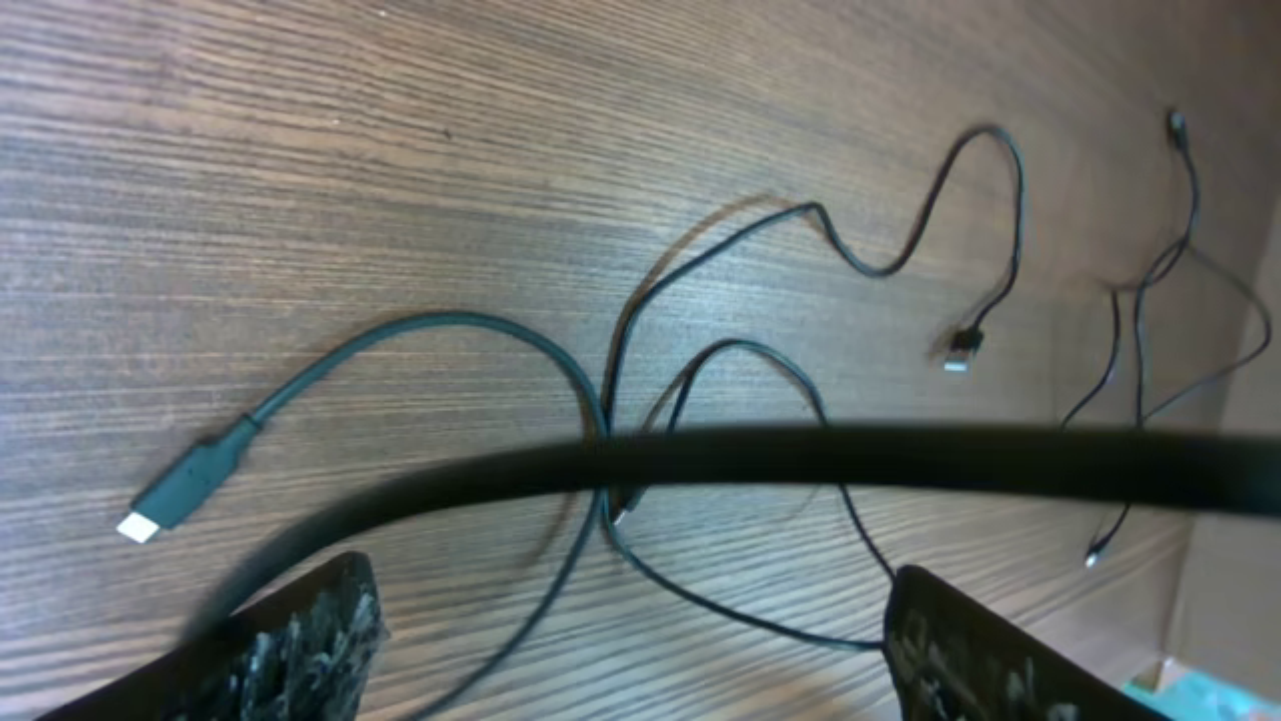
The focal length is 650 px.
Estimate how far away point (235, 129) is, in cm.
16.5
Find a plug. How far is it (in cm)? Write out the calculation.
Location: (175, 493)
Opposite edges: (174, 462), (207, 497)
Size in pixels = √((207 - 174)² + (497 - 462)²) = 48 px
Real size ≈ 1.2 cm
Distance = focal length × real size / size in pixels = 650 × 1.2 / 48 = 16.2 cm
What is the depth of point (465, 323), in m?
0.208
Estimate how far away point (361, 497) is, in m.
0.200
